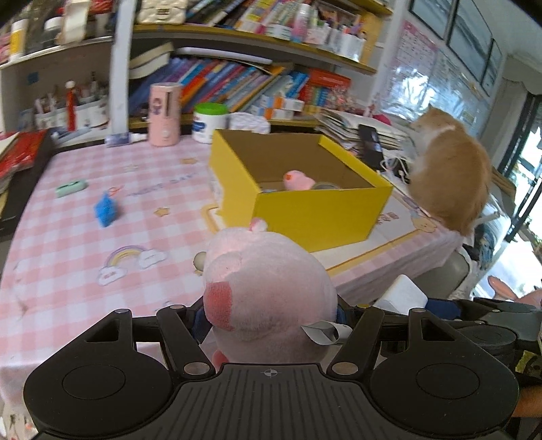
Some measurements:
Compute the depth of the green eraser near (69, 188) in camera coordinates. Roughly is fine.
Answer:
38 centimetres
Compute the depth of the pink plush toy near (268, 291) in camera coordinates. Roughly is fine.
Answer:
10 centimetres
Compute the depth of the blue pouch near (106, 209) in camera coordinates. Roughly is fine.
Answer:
34 centimetres
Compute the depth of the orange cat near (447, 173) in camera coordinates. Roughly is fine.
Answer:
55 centimetres
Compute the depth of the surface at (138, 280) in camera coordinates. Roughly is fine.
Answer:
29 centimetres
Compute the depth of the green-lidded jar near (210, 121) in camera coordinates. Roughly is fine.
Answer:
61 centimetres
